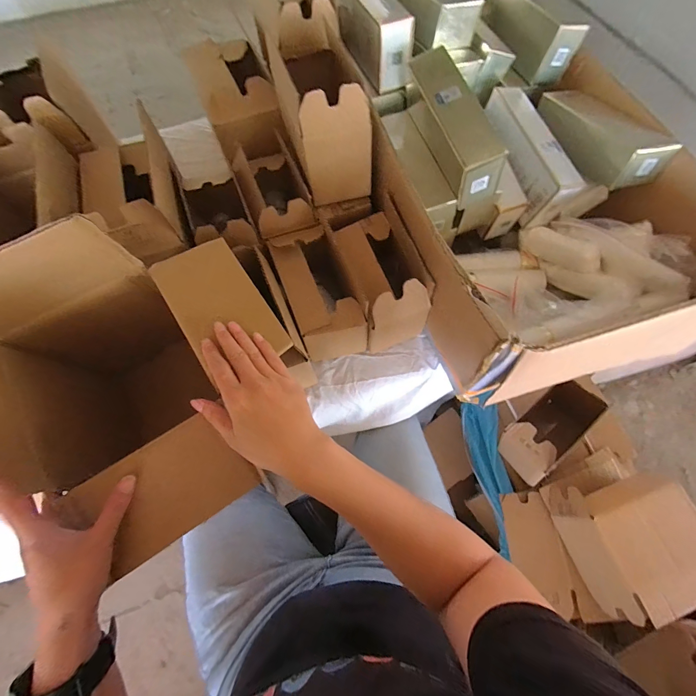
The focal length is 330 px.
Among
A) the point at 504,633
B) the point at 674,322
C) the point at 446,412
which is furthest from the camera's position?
the point at 446,412

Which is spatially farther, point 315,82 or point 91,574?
point 315,82

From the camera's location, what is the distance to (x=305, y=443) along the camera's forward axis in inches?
12.02

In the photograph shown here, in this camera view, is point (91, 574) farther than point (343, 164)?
No

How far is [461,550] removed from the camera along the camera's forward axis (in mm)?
290

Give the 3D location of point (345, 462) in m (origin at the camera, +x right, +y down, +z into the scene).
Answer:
(-0.002, 0.108, 0.308)

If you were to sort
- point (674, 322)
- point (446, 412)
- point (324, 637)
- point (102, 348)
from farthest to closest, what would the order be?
point (446, 412), point (102, 348), point (674, 322), point (324, 637)

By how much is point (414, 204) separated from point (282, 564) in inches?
21.92

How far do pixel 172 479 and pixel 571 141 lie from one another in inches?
27.50

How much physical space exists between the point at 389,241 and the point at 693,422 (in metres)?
1.310

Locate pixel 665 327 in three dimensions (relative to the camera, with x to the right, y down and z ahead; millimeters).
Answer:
(410, -27, 424)

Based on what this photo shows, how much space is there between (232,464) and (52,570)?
6.08 inches

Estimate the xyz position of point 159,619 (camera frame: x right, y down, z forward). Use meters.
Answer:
(-0.537, 0.773, 0.936)

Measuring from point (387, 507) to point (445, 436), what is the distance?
74.6 centimetres

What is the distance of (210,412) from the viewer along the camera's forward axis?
1.063ft

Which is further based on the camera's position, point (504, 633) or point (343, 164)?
point (343, 164)

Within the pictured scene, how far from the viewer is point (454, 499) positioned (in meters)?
0.944

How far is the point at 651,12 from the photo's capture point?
550 millimetres

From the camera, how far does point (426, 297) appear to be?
1.485ft

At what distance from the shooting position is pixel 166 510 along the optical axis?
0.320m

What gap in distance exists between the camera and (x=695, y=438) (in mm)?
1086

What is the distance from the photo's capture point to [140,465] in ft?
1.053

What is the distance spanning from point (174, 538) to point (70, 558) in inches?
3.07
